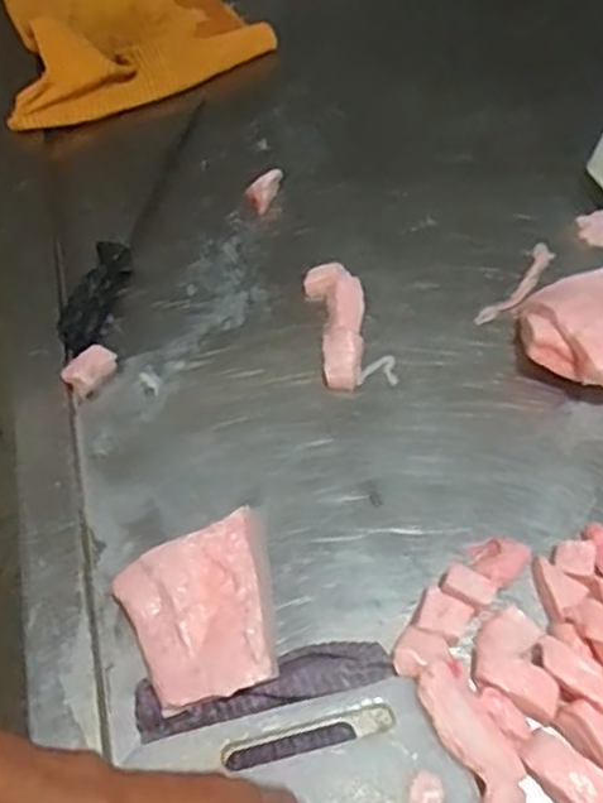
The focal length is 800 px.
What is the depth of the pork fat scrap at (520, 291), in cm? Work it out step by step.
Opposite edges: (546, 244), (478, 325)
True span ≈ 11.0 cm
Apparent span = √((546 − 478)² + (325 − 244)²) = 106 px
Distance = focal length × true span / apparent span = 800 × 11.0 / 106 = 83.0 cm
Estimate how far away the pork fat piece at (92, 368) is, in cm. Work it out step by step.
Opposite edges: (72, 393), (115, 353)
True span ≈ 5.5 cm
Apparent span = √((115 − 72)² + (393 − 353)²) = 59 px
Distance = focal length × true span / apparent span = 800 × 5.5 / 59 = 74.6 cm
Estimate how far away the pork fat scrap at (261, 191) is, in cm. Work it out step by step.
Opposite edges: (281, 170), (255, 212)
True span ≈ 5.5 cm
Apparent span = √((281 − 255)² + (212 − 170)²) = 49 px
Distance = focal length × true span / apparent span = 800 × 5.5 / 49 = 89.8 cm
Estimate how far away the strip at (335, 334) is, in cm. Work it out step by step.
Opposite edges: (325, 263), (354, 389)
True span ≈ 12.8 cm
Apparent span = √((354 − 325)² + (389 − 263)²) = 129 px
Distance = focal length × true span / apparent span = 800 × 12.8 / 129 = 79.4 cm
